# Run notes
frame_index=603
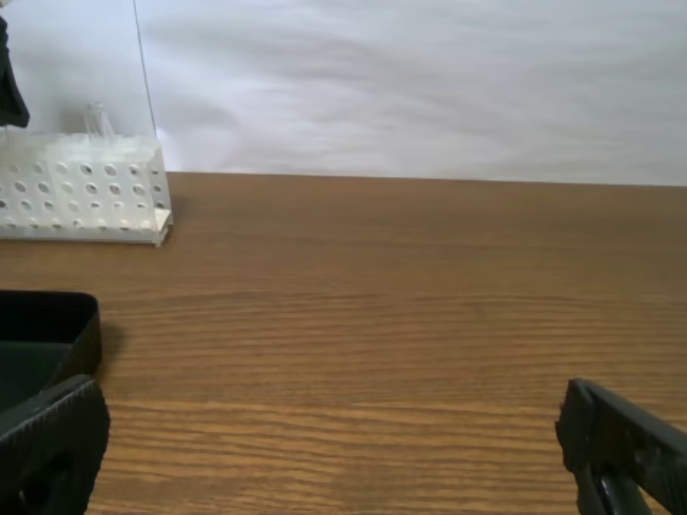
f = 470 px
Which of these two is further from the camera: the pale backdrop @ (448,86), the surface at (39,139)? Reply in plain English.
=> That would be the pale backdrop @ (448,86).
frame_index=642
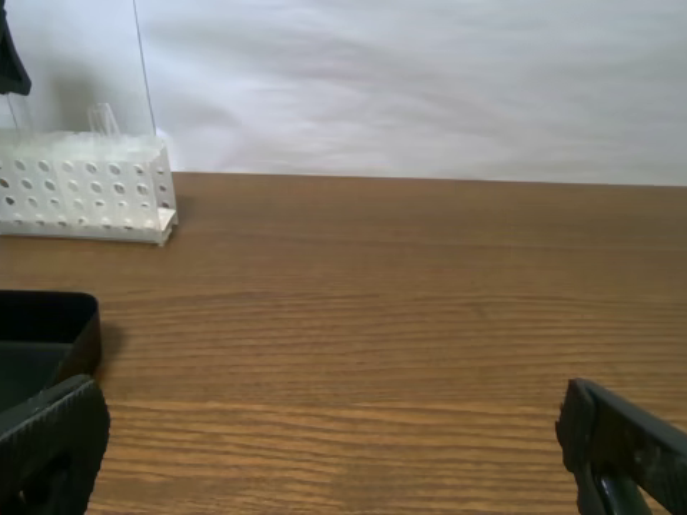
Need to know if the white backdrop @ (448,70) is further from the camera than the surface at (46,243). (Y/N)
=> Y
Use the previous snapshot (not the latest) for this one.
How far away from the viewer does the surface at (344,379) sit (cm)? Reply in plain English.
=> I'd estimate 32.8 centimetres.
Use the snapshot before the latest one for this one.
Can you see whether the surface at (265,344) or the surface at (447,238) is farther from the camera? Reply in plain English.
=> That's the surface at (447,238).
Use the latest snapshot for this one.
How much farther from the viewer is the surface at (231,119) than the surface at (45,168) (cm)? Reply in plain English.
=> It's 16.1 centimetres farther away.
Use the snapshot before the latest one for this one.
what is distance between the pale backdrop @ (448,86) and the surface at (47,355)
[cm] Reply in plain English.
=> Around 50.1 centimetres, point to point.
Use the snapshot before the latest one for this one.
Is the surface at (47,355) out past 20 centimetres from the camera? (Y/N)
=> Y
